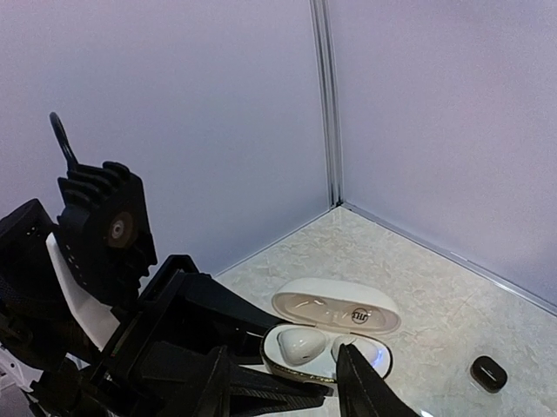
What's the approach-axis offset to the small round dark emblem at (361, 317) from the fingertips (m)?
0.019m
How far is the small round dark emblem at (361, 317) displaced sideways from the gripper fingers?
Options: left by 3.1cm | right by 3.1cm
right by 3.1cm
